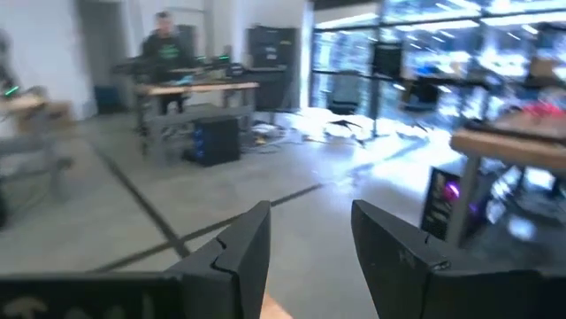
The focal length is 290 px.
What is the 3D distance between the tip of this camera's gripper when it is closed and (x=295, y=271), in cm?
161.6

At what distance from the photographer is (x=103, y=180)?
2.765 meters

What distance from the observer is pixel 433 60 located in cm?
395.2

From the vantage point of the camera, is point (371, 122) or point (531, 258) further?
point (371, 122)

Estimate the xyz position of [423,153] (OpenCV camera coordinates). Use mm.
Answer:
(1775, -89, 3644)

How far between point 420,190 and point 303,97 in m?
3.638

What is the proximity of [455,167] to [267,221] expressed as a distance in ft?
6.440

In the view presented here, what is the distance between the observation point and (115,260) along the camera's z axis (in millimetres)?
1675

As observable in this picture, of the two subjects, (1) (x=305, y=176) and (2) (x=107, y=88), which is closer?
(1) (x=305, y=176)

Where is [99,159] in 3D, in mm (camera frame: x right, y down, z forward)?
(-2156, -20, 3326)

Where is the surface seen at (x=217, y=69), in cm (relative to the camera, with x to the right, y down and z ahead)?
(-82.5, -112.3, 353.2)

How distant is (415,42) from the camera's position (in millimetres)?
4248

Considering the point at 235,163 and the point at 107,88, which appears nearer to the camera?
the point at 235,163

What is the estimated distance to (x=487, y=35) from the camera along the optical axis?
3597mm

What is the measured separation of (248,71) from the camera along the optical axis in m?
3.922

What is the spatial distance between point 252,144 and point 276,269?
231.8 centimetres

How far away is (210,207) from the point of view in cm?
228.5

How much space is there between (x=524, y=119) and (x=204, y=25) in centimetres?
473.8

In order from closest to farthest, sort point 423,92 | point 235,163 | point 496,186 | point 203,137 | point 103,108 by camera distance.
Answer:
point 496,186 → point 203,137 → point 235,163 → point 423,92 → point 103,108

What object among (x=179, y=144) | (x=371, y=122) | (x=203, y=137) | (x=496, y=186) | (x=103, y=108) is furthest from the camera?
(x=103, y=108)

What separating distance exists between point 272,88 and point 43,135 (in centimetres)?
291.5

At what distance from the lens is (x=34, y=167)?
2.538 m

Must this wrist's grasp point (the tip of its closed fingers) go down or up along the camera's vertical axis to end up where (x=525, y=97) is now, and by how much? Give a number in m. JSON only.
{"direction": "up", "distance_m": 0.520}

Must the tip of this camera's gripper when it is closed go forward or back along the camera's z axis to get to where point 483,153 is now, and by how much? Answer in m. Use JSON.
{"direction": "forward", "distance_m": 0.936}

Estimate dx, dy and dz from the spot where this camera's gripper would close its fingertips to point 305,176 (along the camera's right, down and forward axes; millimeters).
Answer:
(208, 143, 2803)

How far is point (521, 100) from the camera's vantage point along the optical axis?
2289 mm

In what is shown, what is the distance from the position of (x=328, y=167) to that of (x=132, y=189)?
196.4 centimetres
